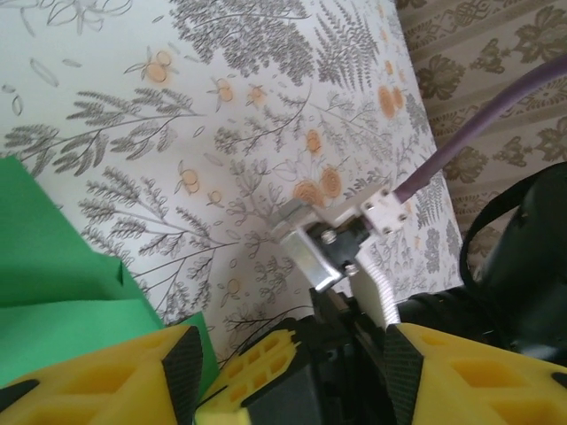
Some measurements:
The paper at (53, 283) appears at a camera distance of 13.7cm.
From the camera's viewpoint, the farther of the spot at (266, 197) and the spot at (145, 399) is the spot at (266, 197).
The camera depth at the spot at (477, 146) is 53.2cm.
Of the spot at (367, 128) and the spot at (523, 251), the one with the larger depth is the spot at (367, 128).
Relative to the camera, the spot at (466, 20) sits at a depth of 48.0cm.
In this image, the depth of the spot at (469, 88) is roughly 50.9cm.
